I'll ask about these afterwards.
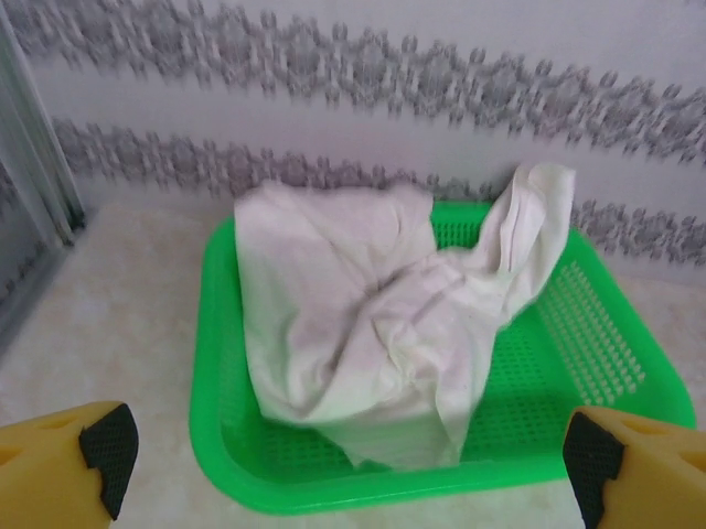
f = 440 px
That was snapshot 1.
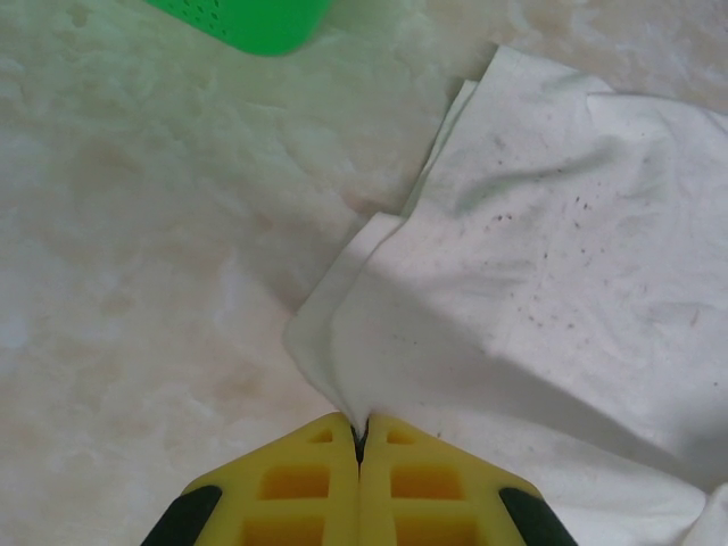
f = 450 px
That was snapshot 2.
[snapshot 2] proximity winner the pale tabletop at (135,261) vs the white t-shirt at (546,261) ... The pale tabletop.
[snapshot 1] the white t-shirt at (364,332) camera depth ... 369 mm.
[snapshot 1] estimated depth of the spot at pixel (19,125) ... 422 mm.
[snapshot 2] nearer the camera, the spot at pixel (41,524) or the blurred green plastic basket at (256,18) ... The spot at pixel (41,524).
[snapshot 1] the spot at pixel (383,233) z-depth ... 409 mm.
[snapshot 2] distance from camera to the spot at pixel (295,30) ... 230 mm.
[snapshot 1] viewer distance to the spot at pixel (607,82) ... 380 mm.
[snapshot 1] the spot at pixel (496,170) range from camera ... 454 mm.
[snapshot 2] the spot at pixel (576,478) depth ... 233 mm.
